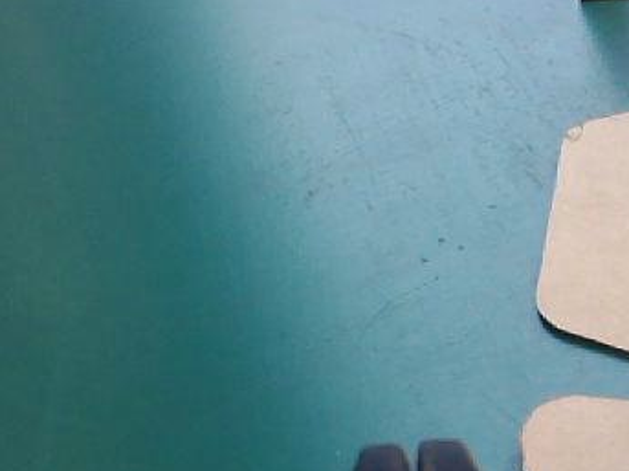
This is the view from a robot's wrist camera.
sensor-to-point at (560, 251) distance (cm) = 36.5
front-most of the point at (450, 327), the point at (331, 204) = point at (450, 327)
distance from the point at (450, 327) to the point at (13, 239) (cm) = 23.2
